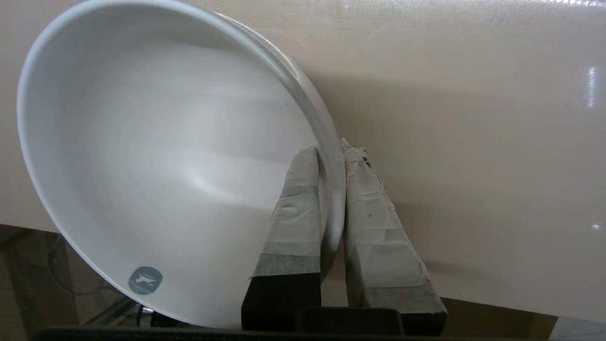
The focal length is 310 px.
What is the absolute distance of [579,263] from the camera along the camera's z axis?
0.18 m

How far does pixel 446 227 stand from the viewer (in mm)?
198

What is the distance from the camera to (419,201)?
0.646 feet

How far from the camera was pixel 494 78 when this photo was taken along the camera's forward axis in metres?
0.15

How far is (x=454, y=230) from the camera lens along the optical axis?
19.8 cm

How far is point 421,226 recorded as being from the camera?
0.20m

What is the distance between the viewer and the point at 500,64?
0.477ft
